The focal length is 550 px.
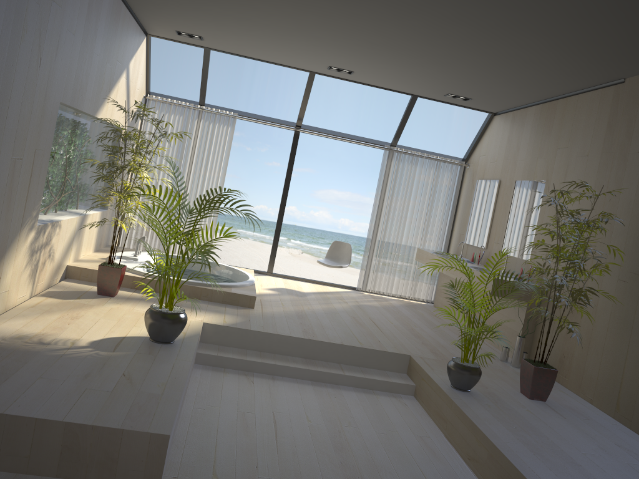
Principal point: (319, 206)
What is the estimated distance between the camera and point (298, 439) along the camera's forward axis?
3406mm

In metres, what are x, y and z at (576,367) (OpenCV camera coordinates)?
(2.21, 1.38, 4.75)

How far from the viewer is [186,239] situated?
3883 mm

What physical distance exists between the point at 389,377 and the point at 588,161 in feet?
8.89

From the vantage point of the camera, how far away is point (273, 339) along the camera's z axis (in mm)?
4724

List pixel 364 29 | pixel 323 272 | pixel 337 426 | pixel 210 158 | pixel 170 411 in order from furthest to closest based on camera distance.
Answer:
pixel 323 272 → pixel 210 158 → pixel 364 29 → pixel 337 426 → pixel 170 411

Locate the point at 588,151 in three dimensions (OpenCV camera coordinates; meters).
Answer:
(2.51, -0.51, 5.16)

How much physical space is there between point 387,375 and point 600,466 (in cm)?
186

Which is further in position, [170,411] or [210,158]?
[210,158]

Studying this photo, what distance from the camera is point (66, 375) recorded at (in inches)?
119

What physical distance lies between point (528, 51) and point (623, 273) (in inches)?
77.2

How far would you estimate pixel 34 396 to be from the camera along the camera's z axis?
8.87 feet

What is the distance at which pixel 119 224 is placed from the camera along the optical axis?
473 centimetres

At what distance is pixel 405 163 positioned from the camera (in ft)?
25.4

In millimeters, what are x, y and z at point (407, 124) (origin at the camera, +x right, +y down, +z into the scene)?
(2860, -2655, 17891)

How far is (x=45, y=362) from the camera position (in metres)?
3.15

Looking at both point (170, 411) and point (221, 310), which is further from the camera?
point (221, 310)

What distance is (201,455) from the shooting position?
2.98 m

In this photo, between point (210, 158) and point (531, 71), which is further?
point (210, 158)

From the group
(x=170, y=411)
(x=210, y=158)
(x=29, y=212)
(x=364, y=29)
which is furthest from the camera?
(x=210, y=158)

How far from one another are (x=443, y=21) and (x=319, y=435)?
316cm

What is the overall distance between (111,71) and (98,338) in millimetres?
2888

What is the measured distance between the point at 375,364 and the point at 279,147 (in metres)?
13.5
